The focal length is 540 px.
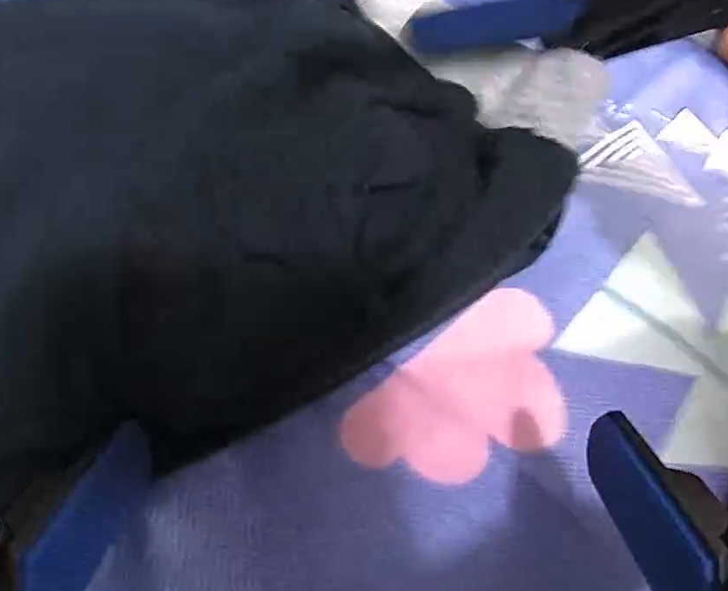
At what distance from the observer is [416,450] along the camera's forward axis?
13.4 cm

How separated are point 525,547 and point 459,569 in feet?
0.061

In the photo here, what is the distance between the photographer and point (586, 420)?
146 mm

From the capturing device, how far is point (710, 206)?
0.236m

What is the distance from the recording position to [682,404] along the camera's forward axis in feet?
0.496

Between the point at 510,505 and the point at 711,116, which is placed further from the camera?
the point at 711,116

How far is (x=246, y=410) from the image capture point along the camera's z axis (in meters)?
0.123

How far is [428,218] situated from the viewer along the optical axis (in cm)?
14.3

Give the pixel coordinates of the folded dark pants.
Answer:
(194, 198)

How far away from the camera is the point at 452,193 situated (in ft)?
0.481

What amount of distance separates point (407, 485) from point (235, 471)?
0.139ft

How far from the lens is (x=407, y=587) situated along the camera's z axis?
0.113 meters

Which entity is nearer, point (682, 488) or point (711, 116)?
point (682, 488)

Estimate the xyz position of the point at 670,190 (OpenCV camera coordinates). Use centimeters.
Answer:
(15.8, -5.2, 24.1)

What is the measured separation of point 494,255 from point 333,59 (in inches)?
2.94

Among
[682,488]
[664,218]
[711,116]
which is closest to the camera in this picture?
[682,488]

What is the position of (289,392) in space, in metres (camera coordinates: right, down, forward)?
(-0.018, 0.024, 0.127)

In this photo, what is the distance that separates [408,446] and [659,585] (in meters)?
0.074
